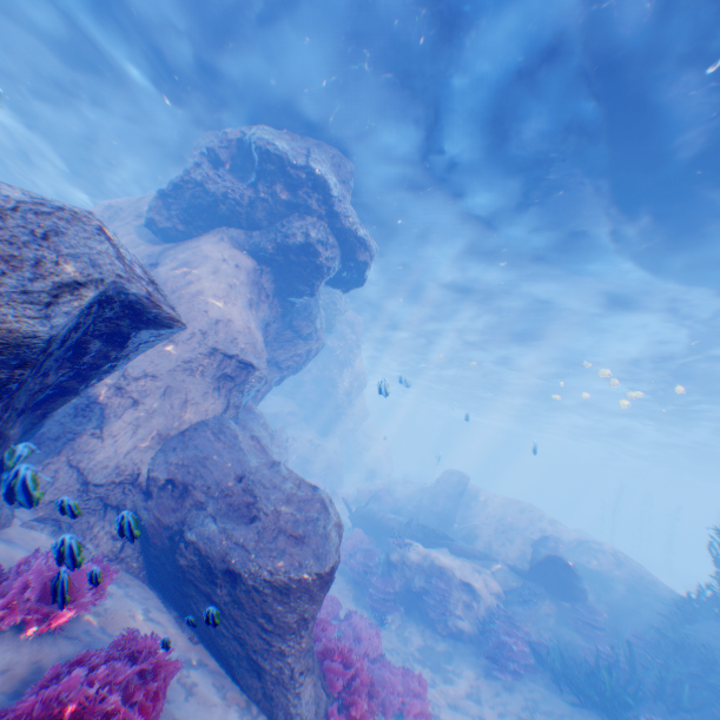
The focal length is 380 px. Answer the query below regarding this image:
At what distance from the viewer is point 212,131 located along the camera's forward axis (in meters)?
13.4

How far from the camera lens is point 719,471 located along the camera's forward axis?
1805 inches

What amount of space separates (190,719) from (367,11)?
40.7ft

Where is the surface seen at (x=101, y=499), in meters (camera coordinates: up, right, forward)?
(-2.41, -4.48, 6.67)

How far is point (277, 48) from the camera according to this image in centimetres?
963

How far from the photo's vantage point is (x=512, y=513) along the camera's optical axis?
69.3 feet

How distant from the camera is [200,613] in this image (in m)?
5.89

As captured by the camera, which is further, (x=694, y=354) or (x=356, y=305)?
(x=356, y=305)

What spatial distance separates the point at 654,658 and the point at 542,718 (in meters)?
4.67

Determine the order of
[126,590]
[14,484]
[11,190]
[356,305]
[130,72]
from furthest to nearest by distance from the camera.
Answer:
1. [356,305]
2. [130,72]
3. [126,590]
4. [14,484]
5. [11,190]

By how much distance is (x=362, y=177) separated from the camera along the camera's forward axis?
13.4 m

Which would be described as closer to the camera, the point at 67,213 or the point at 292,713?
the point at 67,213

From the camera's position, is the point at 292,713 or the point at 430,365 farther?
the point at 430,365

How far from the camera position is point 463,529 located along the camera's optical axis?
57.9 ft

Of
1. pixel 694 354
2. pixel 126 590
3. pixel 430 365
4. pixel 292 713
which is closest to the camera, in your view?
pixel 292 713

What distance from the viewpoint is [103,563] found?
478 cm

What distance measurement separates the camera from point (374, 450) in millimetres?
37119

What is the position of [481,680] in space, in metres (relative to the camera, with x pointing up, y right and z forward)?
(-9.11, 3.47, 10.82)

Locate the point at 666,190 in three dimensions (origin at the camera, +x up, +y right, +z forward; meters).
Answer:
(4.71, 8.50, 10.25)

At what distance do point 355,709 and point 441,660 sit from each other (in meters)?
7.47

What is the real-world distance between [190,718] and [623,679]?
39.1ft

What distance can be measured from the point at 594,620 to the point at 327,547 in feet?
40.6

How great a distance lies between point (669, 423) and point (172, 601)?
39.2 metres
